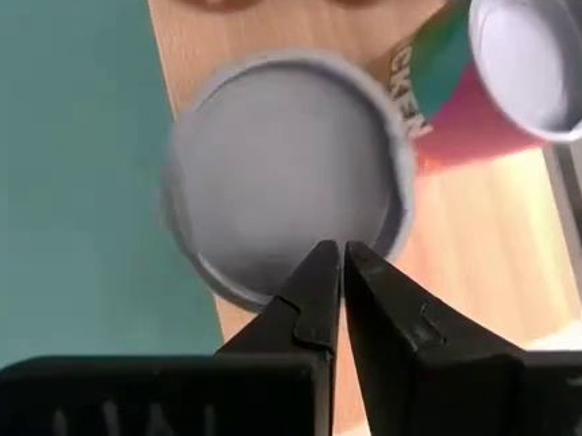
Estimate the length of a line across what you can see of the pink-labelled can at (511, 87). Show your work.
Physical size: about 5.3 cm
Edges: (462, 0), (544, 143)
Size in pixels = sqrt((544 - 462)^2 + (143 - 0)^2) = 165 px
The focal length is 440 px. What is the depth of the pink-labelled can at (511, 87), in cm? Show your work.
Depth = focal length * physical size / size in pixels = 440 * 5.3 / 165 = 14.1 cm
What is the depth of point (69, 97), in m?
0.299
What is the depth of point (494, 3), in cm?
14.9
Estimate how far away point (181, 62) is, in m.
0.185
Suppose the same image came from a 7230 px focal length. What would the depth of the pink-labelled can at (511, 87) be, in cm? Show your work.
Depth = focal length * physical size / size in pixels = 7230 * 5.3 / 165 = 232.2 cm
